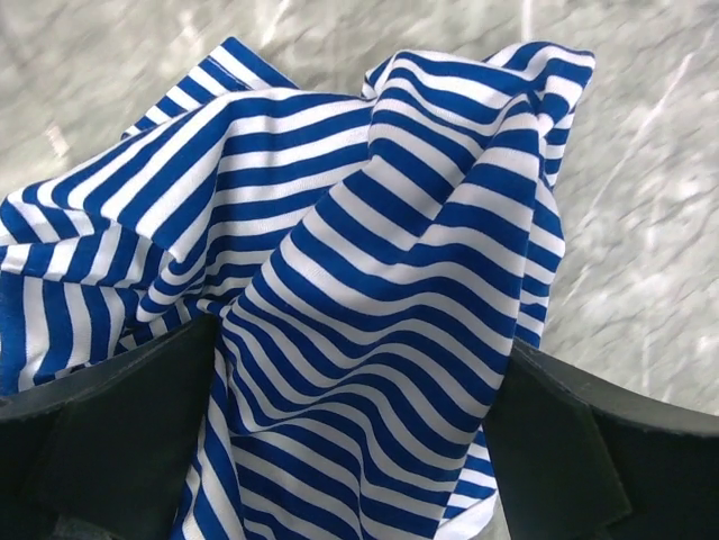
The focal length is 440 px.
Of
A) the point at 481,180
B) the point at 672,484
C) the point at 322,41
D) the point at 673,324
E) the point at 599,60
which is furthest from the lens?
the point at 673,324

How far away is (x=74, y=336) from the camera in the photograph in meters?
0.124

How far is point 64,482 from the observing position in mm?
71

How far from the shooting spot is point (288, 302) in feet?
0.387

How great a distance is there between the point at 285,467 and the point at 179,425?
37 millimetres

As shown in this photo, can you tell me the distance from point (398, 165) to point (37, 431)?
0.090 metres

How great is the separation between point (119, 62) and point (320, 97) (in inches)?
2.88

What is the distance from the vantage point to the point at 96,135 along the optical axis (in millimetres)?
145

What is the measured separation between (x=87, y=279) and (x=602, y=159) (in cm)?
20.3

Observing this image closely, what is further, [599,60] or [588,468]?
[599,60]

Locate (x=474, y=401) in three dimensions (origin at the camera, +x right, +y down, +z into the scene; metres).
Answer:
(0.030, 0.033, 0.111)

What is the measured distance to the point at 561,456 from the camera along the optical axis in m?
0.077

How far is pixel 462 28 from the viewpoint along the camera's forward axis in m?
0.170

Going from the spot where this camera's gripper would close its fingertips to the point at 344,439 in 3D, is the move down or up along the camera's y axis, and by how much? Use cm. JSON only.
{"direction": "down", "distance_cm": 3.1}

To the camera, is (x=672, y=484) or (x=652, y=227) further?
(x=652, y=227)

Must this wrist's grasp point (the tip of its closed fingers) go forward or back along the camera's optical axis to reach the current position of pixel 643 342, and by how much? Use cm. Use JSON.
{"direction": "forward", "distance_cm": 5.8}

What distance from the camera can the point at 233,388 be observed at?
5.35 inches

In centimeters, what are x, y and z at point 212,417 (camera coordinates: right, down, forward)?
(-4.4, 4.4, 13.2)

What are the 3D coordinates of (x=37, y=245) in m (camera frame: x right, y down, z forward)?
(-0.091, -0.008, 0.123)

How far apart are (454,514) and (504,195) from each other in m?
0.122

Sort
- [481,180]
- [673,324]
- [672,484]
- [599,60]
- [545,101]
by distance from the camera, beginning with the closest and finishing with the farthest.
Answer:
[672,484] < [481,180] < [545,101] < [599,60] < [673,324]

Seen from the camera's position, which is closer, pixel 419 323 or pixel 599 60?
pixel 419 323

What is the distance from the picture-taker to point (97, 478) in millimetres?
80

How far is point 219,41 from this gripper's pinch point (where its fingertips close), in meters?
0.106

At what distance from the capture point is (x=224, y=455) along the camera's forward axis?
12.7cm

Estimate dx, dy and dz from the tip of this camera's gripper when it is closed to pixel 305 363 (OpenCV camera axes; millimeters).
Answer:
(-9, 8, -25)

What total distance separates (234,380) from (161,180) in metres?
0.062
